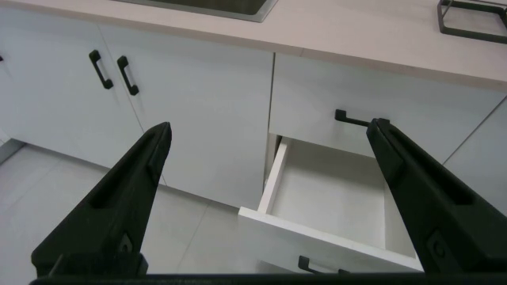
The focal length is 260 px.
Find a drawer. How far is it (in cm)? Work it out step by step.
Location: (437, 111)
Edge pixels: (272, 95), (472, 131)
Span in the image = √((472 − 272)² + (131 − 95)²) = 203 px
Actual span ≈ 37.7 cm
Depth = focal length × actual span / span in the image = 260 × 37.7 / 203 = 48.3 cm
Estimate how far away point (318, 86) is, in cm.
49.9
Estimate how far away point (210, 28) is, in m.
0.481
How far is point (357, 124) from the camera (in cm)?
50.7
